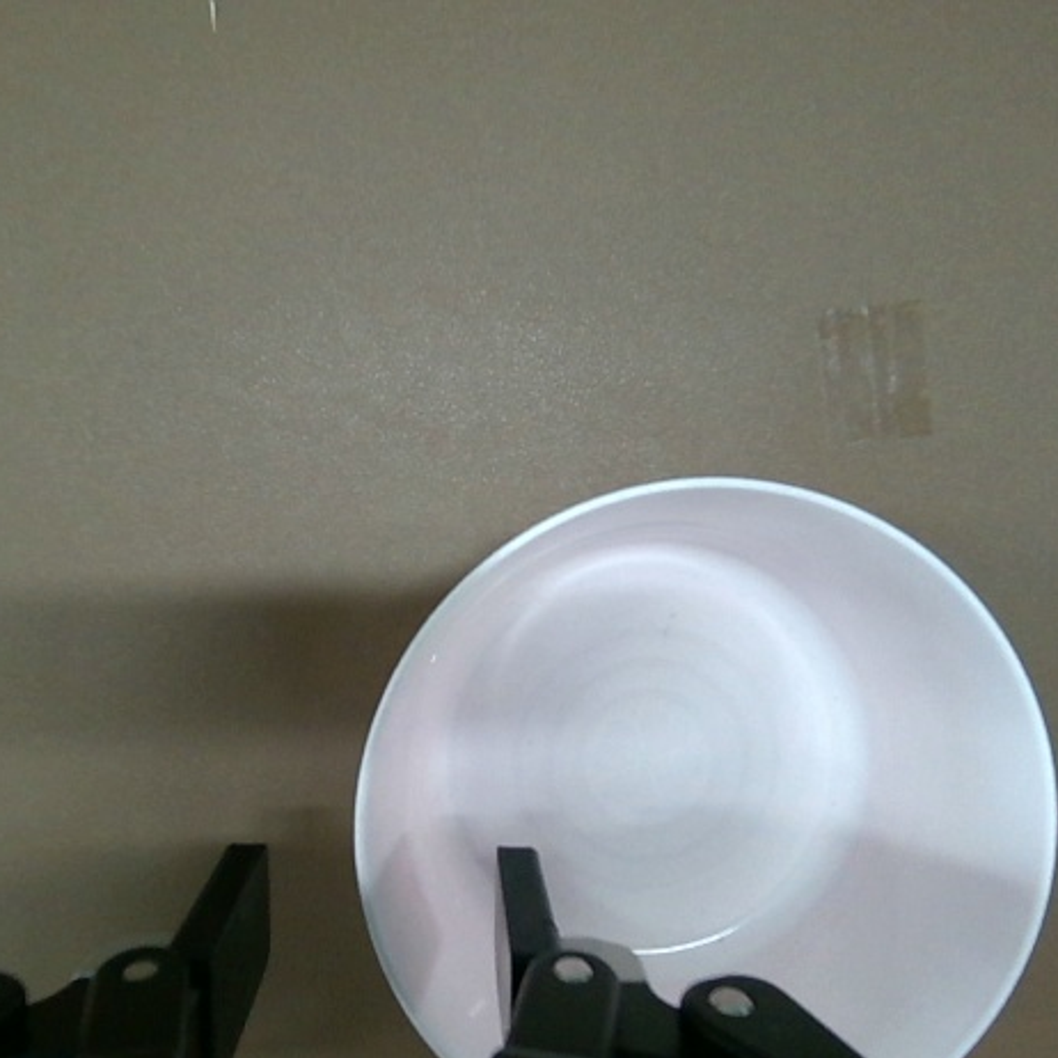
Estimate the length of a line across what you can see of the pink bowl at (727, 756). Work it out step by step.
Physical size ≈ 11.8 cm
Edge pixels: (360, 774), (1056, 792)
Apparent size = √((1056 - 360)² + (792 - 774)²) = 696 px
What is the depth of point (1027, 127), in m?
0.189
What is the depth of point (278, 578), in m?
0.190
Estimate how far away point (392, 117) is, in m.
0.186
